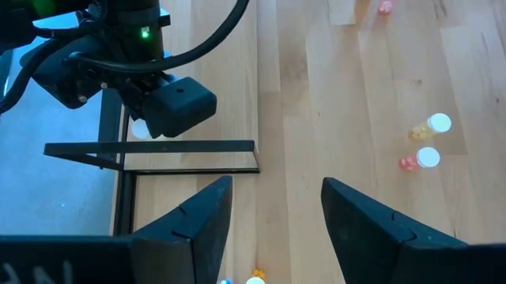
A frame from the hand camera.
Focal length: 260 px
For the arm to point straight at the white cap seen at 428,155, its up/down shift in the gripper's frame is 7.7 centimeters down.
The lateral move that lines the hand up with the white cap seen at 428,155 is 22.5 centimeters to the right.
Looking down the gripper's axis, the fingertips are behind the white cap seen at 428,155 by 22.4 centimeters.
